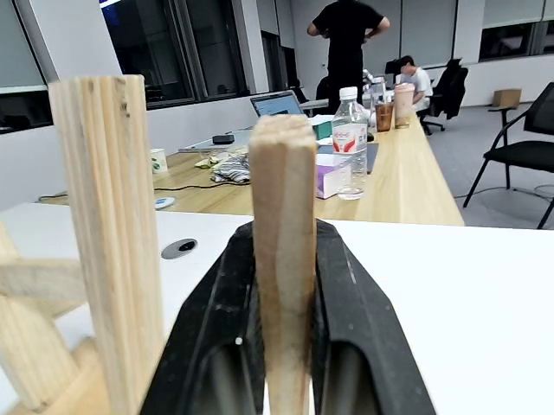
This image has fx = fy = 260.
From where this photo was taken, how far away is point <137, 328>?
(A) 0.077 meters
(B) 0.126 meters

B

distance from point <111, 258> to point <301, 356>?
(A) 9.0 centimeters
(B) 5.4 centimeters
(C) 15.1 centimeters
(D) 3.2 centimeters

A

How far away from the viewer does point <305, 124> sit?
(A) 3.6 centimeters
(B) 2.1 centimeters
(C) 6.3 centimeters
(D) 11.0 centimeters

C

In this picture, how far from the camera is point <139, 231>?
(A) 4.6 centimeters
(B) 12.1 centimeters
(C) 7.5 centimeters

B

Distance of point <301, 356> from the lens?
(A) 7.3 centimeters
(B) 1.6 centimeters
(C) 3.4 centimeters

A

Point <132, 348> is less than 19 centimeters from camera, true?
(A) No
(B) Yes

B

